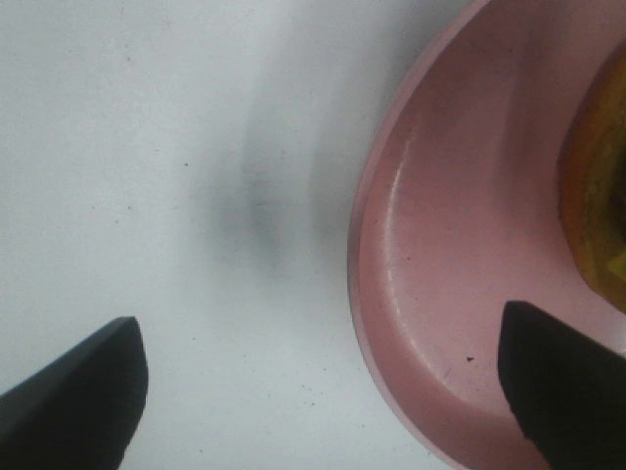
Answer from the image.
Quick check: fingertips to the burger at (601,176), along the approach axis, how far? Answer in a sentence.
The burger at (601,176) is 46 mm ahead.
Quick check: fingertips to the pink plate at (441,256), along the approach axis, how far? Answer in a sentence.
The pink plate at (441,256) is 59 mm ahead.
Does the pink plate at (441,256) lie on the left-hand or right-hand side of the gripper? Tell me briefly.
Easy: right.
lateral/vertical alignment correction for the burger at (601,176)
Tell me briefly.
91 mm right and 29 mm up, then it's aligned.
